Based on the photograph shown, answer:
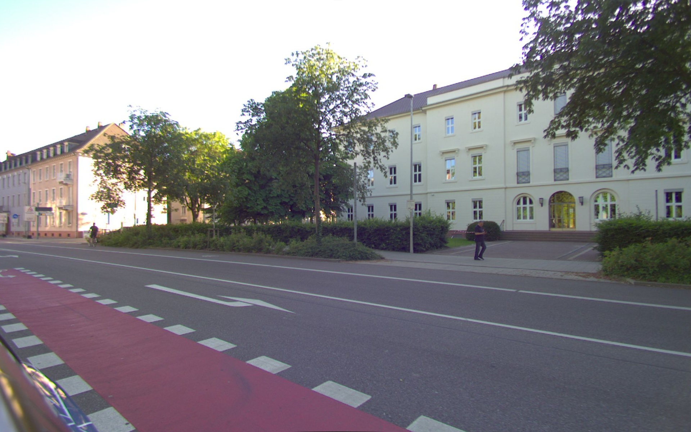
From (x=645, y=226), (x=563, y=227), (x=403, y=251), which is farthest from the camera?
(x=563, y=227)

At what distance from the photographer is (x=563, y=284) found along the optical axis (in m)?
9.03

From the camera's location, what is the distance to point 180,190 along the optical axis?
2721cm

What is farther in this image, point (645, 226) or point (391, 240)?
point (391, 240)

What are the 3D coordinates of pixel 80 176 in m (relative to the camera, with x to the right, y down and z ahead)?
(-34.93, -5.04, 48.21)

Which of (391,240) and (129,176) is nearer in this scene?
(391,240)

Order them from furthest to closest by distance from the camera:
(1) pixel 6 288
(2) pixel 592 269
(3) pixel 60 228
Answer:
(3) pixel 60 228
(2) pixel 592 269
(1) pixel 6 288

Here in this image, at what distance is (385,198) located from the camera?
40.0 metres

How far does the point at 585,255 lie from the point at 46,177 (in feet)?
225

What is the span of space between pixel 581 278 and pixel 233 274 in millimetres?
10154

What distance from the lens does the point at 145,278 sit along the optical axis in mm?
9936

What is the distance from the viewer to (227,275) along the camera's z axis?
10.7m

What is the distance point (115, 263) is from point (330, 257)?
8.82m

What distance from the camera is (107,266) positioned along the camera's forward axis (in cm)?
1337

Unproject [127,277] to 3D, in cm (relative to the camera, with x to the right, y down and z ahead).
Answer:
(-605, 174, 1022)

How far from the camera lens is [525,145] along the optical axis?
3054cm

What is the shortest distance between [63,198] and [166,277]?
175ft

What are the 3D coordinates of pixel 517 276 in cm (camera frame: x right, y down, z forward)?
(524, 178, 1061)

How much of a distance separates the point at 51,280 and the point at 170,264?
14.9ft

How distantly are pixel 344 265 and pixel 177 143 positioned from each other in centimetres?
1876

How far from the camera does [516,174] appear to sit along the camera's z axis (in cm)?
3095

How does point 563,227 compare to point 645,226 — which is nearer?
point 645,226

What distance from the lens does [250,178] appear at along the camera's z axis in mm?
29963
